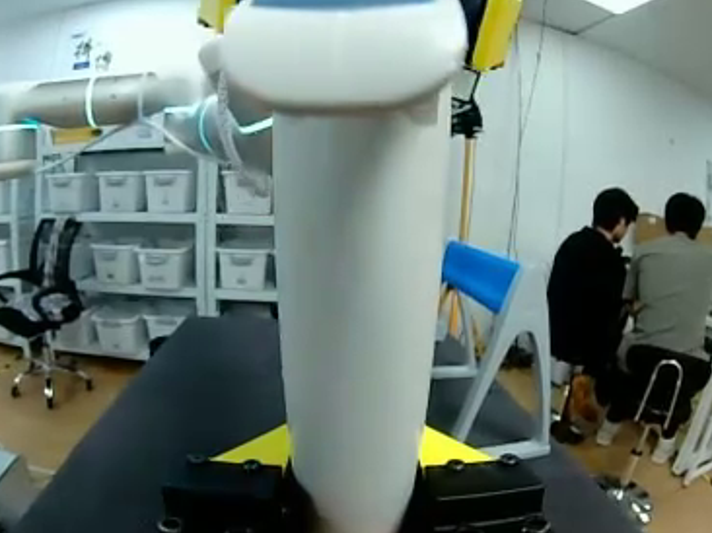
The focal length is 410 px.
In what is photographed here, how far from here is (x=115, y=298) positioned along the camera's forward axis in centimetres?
243.5

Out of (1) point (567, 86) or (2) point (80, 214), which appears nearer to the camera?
(2) point (80, 214)

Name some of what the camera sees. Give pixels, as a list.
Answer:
- pipette (351, 249)

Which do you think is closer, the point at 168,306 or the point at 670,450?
the point at 670,450

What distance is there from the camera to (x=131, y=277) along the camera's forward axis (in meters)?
2.121

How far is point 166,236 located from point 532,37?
3017 millimetres

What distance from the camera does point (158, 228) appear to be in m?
2.411

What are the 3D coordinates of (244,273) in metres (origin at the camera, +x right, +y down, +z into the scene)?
(-0.612, 0.035, 2.195)

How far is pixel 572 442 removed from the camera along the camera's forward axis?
1734mm

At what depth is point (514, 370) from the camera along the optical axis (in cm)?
264.2

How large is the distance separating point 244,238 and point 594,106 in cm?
288.6

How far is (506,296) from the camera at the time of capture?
466 mm

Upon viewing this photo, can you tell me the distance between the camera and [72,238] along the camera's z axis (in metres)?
1.801

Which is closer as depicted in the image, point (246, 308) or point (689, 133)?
point (246, 308)

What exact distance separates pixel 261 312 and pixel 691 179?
13.338 feet

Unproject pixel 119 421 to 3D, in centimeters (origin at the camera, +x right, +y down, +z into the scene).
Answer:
(-35.5, 23.0, 51.2)

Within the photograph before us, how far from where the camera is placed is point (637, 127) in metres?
2.836

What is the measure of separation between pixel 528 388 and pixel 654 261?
1387 millimetres
